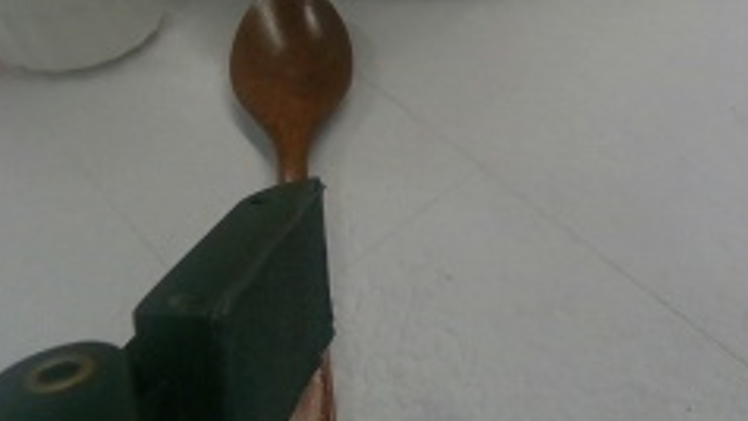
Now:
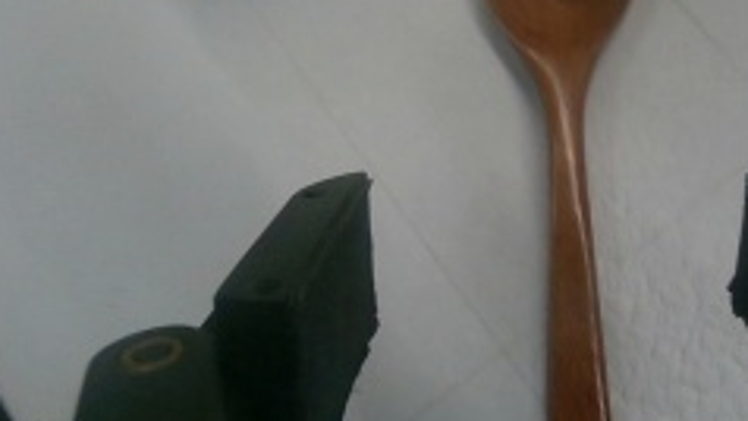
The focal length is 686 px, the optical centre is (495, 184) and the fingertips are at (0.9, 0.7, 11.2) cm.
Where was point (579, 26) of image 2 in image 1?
[309, 109]
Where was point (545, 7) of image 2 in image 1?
[284, 103]
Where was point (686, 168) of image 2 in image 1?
[400, 198]
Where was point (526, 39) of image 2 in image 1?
[269, 125]
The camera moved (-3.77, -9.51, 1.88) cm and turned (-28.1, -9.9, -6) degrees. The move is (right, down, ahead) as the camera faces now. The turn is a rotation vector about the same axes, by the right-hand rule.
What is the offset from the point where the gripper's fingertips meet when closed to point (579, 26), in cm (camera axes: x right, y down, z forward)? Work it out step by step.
Same point in image 1: (309, 109)
Lens distortion: small
Corrected for the turn = (309, 109) rotated by (28.1, 9.9, 6) degrees = (439, -293)
Disparity in y = -293 - 26 = -319 px
Pixels from centre = -293 - 184 = -477 px
Depth = (focal length × move down - pixels from centre × move ahead) / disparity = (686 × (-9.51) - (-477) × 1.88) / (-319) = (-6523.86 - (-896.76)) / (-319) = -5627.1 / (-319) = 17.6 cm
Right of the camera = (x - centre x) × depth / focal length = (579 - 495) × 17.6 / 686 = 2.2 cm
Down from the camera = (y - centre y) × depth / focal length = (26 - 184) × 17.6 / 686 = -4.1 cm
Offset = (right, down, depth) - fingertips = (2.2, -4.1, 17.6) - (0.9, 0.7, 11.2) = (1.3, -4.8, 6.4) cm
Between the fingers? no
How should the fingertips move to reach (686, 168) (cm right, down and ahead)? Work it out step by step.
Same point in image 1: (400, 198)
Lens distortion: small
Corrected for the turn = (400, 198) rotated by (28.1, 9.9, 6) degrees = (536, -168)
Disparity in y = -168 - 168 = -336 px
Pixels from centre = -168 - 184 = -352 px
Depth = (focal length × move down - pixels from centre × move ahead) / disparity = (686 × (-9.51) - (-352) × 1.88) / (-336) = (-6523.86 - (-661.76)) / (-336) = -5862.1 / (-336) = 17.4 cm
Right of the camera = (x - centre x) × depth / focal length = (686 - 495) × 17.4 / 686 = 4.8 cm
Down from the camera = (y - centre y) × depth / focal length = (168 - 184) × 17.4 / 686 = -0.4 cm
Offset = (right, down, depth) - fingertips = (4.8, -0.4, 17.4) - (0.9, 0.7, 11.2) = (3.9, -1.1, 6.2) cm
Between the fingers? no
